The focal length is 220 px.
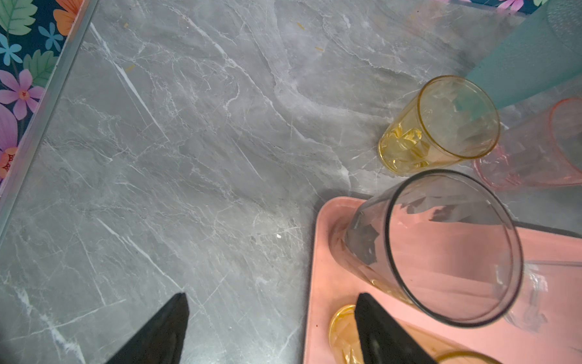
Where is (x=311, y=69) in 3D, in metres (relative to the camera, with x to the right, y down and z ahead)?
(0.028, -0.153, 0.322)

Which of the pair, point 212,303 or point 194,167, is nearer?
point 212,303

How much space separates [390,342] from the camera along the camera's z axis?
0.231 ft

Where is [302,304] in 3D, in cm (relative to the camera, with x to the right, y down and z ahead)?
(1.2, 12.9, 24.6)

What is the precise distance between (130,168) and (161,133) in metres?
0.053

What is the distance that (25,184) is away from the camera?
22.9 centimetres

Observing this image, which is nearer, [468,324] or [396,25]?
[468,324]

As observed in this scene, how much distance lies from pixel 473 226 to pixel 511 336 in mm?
225

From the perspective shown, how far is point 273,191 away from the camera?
27.1 cm

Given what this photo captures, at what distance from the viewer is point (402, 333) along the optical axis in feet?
0.235

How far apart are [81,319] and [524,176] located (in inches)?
19.95

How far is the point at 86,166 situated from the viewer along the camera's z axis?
9.59 inches

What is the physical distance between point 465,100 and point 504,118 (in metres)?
0.174

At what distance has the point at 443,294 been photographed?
0.159m

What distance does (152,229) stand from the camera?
0.785 feet

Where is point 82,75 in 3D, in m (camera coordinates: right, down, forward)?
(-0.277, -0.133, 0.268)

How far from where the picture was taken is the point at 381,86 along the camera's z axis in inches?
13.09

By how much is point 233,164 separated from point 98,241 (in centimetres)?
17.0

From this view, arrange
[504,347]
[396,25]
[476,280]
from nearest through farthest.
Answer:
[476,280] < [504,347] < [396,25]

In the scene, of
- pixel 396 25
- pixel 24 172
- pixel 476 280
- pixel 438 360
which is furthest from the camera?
pixel 396 25

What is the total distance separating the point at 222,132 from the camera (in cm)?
27.9

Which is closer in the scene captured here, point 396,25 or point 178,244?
point 178,244

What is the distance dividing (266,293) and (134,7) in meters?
0.414
